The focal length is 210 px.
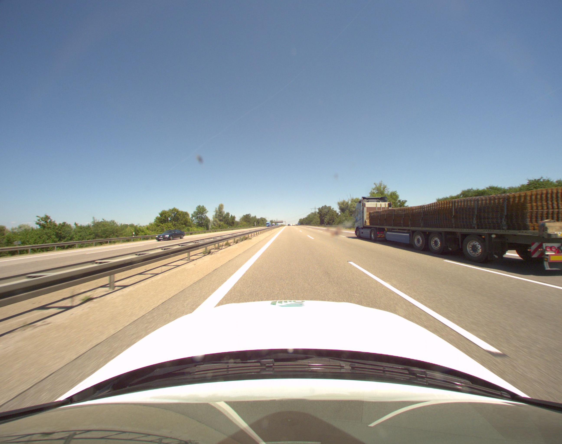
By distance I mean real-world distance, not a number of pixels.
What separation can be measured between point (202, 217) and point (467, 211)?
7255 centimetres

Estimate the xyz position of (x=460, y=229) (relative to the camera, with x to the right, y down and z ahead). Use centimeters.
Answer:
(702, 35, 842)

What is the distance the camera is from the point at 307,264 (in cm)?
759

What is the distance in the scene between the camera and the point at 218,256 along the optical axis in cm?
1002

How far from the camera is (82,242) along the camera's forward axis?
2261cm

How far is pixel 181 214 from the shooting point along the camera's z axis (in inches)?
2203

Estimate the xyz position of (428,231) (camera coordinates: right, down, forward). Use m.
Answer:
(7.13, 0.54, 10.41)

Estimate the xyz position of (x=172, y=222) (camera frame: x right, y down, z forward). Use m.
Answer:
(-26.91, 0.43, 50.45)

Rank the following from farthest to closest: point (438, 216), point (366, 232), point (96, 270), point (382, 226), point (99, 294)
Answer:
point (366, 232) > point (382, 226) > point (438, 216) > point (99, 294) > point (96, 270)

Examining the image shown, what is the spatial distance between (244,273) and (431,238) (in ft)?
30.3

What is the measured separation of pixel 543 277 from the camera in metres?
5.60

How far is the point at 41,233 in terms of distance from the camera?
20538mm

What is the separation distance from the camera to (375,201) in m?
18.2

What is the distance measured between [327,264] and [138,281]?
231 inches

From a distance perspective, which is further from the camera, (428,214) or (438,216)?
(428,214)

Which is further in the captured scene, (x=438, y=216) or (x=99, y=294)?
(x=438, y=216)

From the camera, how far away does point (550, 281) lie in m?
5.16

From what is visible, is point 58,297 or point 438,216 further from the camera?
point 438,216

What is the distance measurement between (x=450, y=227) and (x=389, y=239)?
6.25 metres

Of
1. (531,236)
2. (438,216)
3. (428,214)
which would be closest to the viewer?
(531,236)

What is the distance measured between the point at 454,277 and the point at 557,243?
3.06 metres

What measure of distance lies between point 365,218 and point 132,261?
57.2 feet

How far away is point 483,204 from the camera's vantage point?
7607 millimetres
